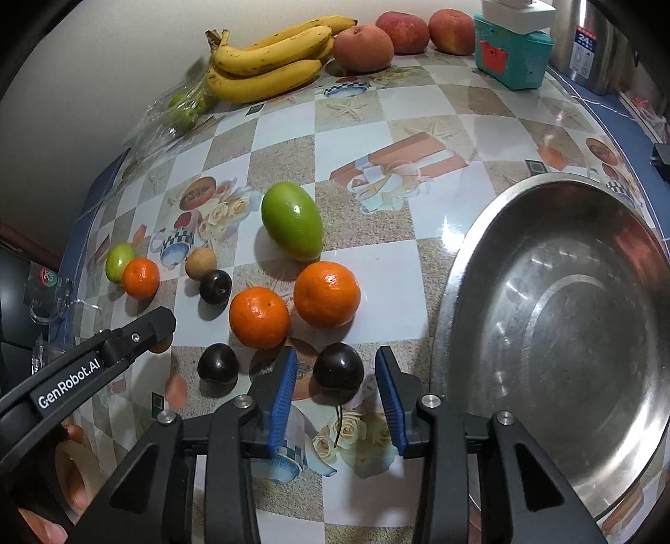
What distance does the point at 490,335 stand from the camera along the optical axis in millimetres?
127

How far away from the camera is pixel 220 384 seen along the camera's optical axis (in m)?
0.162

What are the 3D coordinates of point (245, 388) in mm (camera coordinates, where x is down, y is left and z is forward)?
(68, 59, 157)

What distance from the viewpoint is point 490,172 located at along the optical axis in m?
0.153

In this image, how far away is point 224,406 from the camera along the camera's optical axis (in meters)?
0.072

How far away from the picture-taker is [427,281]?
14.7cm

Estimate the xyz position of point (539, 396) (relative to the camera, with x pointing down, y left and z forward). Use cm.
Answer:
(6.5, -12.3, 10.6)

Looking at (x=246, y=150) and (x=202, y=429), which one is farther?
(x=246, y=150)

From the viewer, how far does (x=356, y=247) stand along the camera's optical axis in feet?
0.542

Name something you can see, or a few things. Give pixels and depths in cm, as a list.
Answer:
- dark cherry (338, 368): 12.9 cm

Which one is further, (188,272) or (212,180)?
(212,180)

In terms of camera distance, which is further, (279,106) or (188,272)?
(279,106)

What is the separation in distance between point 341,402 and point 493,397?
3.54 inches

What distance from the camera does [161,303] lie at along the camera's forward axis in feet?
0.664

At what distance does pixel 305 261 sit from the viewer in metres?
0.172

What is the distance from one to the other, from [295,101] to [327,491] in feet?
1.173

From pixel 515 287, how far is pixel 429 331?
2.47 inches

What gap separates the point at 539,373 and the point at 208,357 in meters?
0.207
